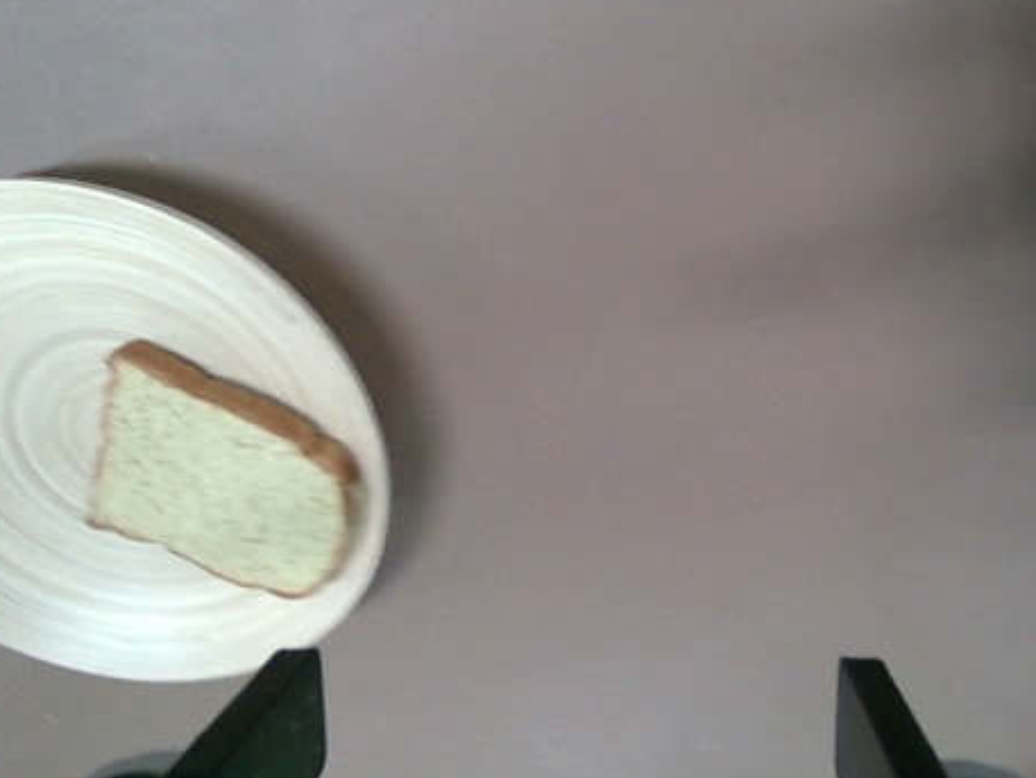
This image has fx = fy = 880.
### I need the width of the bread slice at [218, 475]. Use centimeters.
~14.3 centimeters

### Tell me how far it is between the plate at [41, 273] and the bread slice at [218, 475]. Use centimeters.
~13.2 centimeters

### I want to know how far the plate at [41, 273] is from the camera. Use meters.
~0.434 meters

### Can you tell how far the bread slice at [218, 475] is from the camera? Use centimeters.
~45.9 centimeters

